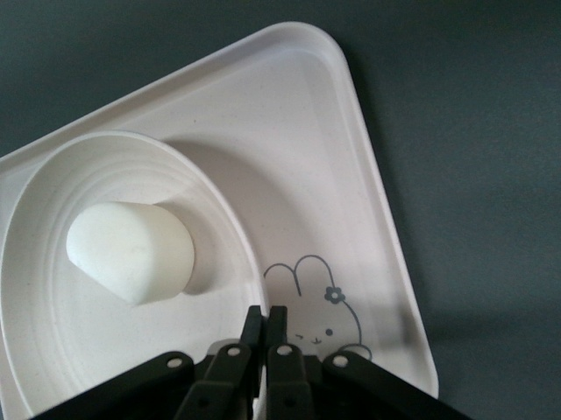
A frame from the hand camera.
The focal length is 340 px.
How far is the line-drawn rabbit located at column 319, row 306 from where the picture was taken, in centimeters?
In camera coordinates, the line-drawn rabbit located at column 319, row 306 has a depth of 17.7 cm.
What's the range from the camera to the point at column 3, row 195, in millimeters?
In camera coordinates, the point at column 3, row 195 has a depth of 256 mm.
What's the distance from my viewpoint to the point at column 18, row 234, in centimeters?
The distance from the camera to the point at column 18, row 234 is 21.5 cm.
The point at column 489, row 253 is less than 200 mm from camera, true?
yes
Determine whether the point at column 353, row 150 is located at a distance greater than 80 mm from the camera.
yes
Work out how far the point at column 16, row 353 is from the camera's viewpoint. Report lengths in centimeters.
In camera coordinates, the point at column 16, row 353 has a depth of 21.2 cm.
